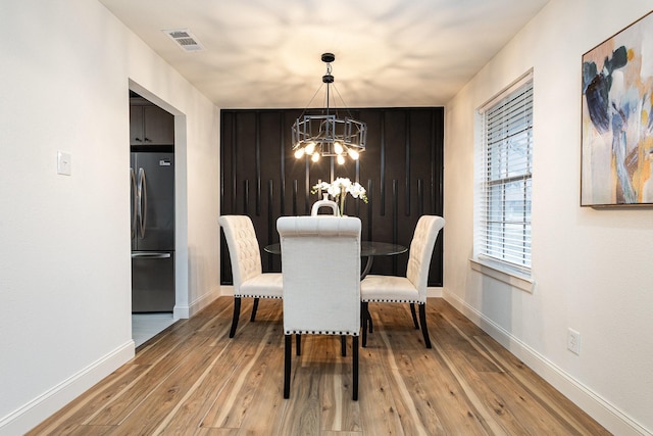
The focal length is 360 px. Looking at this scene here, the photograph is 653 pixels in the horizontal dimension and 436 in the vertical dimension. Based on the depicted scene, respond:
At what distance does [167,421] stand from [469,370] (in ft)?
6.13

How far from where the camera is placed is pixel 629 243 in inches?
65.1

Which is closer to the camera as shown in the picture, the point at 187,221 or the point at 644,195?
the point at 644,195

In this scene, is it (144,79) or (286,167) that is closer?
(144,79)

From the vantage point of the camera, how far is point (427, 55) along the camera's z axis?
3068mm

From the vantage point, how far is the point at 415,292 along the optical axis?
2.75 metres

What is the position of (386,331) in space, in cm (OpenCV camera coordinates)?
(54, 102, 325)

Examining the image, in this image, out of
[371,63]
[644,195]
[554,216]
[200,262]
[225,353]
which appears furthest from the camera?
[200,262]

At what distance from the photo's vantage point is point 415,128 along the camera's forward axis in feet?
15.1

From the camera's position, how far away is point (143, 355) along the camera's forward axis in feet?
8.79

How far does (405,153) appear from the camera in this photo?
4.61 m

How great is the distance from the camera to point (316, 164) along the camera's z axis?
15.3 ft

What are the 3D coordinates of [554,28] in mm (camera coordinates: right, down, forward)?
(1419, -1181, 2234)

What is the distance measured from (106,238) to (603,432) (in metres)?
2.99

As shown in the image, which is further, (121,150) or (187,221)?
(187,221)

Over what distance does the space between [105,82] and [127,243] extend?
111 centimetres

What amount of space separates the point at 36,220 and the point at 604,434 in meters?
2.97

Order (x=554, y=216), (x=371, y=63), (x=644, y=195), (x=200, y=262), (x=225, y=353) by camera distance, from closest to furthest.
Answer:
1. (x=644, y=195)
2. (x=554, y=216)
3. (x=225, y=353)
4. (x=371, y=63)
5. (x=200, y=262)

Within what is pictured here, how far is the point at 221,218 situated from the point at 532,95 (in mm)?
2594

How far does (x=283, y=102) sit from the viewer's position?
4.40m

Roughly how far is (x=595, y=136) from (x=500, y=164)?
4.56 ft

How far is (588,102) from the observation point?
6.16 feet

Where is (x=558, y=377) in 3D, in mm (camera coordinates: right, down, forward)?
(1378, 945, 2131)
